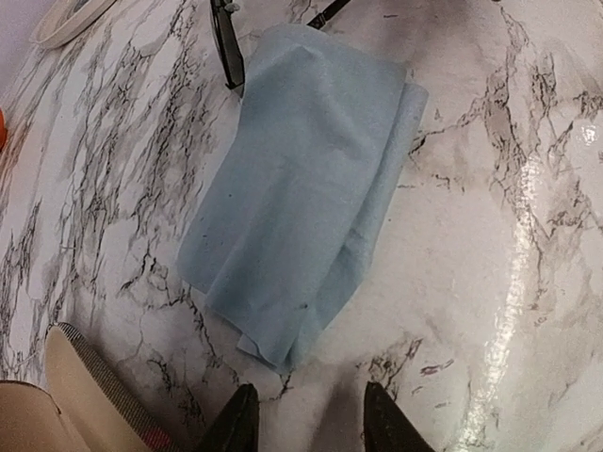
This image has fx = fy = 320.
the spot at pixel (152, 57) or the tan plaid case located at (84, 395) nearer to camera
The tan plaid case located at (84, 395).

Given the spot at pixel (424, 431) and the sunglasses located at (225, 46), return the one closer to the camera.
The spot at pixel (424, 431).

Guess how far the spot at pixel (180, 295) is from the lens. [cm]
13.7 cm.

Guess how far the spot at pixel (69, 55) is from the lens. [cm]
24.7 cm.

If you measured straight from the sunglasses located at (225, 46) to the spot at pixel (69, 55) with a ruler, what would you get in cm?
28.1 cm.

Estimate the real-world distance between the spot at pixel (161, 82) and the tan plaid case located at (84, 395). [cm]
18.9 cm.

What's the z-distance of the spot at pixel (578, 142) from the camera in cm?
10.4 cm.

